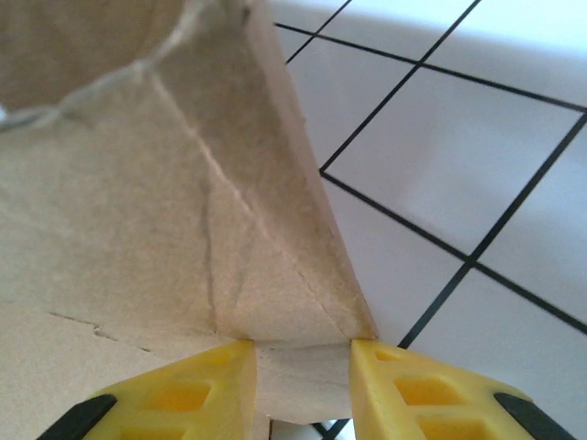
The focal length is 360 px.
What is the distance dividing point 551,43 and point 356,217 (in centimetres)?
15.2

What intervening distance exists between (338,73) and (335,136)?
5.9 cm

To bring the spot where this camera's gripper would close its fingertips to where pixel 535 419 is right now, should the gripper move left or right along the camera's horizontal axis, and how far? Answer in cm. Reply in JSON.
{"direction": "right", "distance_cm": 3.5}

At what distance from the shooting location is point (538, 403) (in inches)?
5.21

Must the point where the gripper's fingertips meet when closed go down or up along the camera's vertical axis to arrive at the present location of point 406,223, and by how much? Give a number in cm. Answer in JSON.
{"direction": "up", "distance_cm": 3.5}

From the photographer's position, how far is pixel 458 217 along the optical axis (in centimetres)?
17.7

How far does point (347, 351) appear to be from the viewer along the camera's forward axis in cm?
9.5

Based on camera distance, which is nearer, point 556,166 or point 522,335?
point 522,335

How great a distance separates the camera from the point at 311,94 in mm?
260

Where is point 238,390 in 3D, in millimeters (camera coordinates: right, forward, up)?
(-11, 72, -33)

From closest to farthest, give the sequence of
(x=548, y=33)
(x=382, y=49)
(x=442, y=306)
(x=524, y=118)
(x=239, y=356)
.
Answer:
(x=239, y=356) < (x=442, y=306) < (x=524, y=118) < (x=548, y=33) < (x=382, y=49)

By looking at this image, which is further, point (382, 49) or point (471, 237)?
point (382, 49)

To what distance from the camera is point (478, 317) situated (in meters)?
0.153

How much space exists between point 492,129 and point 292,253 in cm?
17.7

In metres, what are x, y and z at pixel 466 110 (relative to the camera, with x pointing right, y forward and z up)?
(0.099, 0.206, 0.065)

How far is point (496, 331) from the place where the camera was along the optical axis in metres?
0.148

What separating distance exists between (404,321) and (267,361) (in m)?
0.083

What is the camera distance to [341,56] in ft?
0.881

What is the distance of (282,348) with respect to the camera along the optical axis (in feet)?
0.316

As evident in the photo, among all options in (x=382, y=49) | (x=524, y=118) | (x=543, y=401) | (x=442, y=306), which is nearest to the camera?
(x=543, y=401)

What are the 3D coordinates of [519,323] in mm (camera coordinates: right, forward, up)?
(93, 147, -41)

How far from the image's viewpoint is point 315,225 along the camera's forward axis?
2.56 inches

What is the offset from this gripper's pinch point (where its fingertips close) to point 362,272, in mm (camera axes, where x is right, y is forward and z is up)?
(33, 89, 10)

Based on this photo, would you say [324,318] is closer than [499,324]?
Yes

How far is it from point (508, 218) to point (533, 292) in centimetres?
3.6

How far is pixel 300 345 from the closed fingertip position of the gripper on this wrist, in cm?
0.3

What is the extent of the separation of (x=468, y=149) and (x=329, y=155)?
7.9 cm
